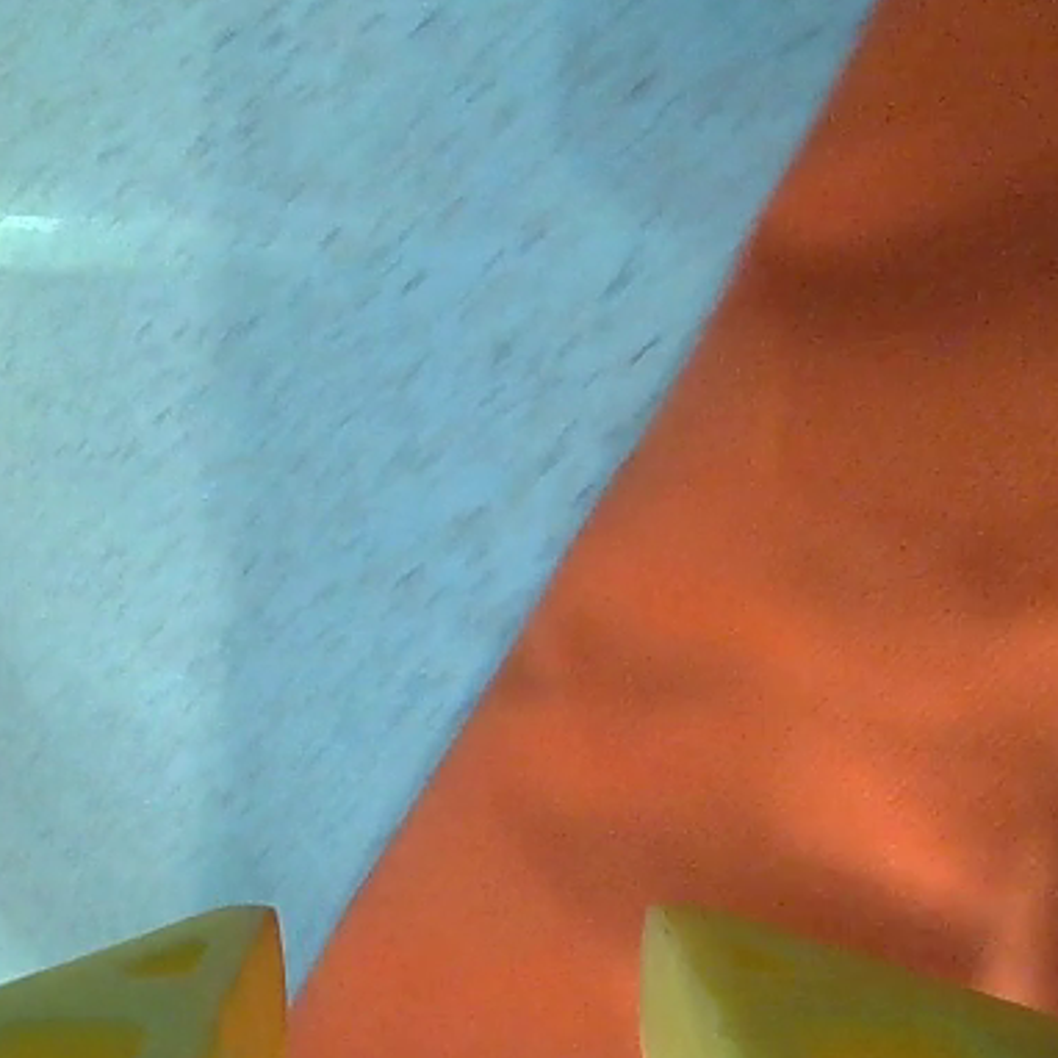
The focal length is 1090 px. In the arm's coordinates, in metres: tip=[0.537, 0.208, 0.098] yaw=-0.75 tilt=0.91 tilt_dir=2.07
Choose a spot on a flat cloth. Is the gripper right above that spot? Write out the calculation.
Flat cloth: pixel (995, 574)
Going straight down, the gripper lands at: (928, 737)
Error right in the image ~ 0.008 m
Error up in the image ~ 0.024 m
Image right, in the arm's axes = (cos(yaw), sin(yaw)) = (cos(-0.75), sin(-0.75)) = (0.732, -0.682)
Image up, in the arm's axes = (-sin(yaw), cos(yaw)) = (0.682, 0.732)
Move = error right * image right + error up * image up = 0.008 * (0.732, -0.682) + 0.024 * (0.682, 0.732) = (0.022, 0.012) m
Goal = tip + move = (0.537, 0.208) + (0.022, 0.012) = (0.559, 0.220) m
Distance to move = sqrt(0.022**2 + 0.012**2) = 0.025 m
Lined up (within 0.02 m)? 0.025 >= 0.02, so no
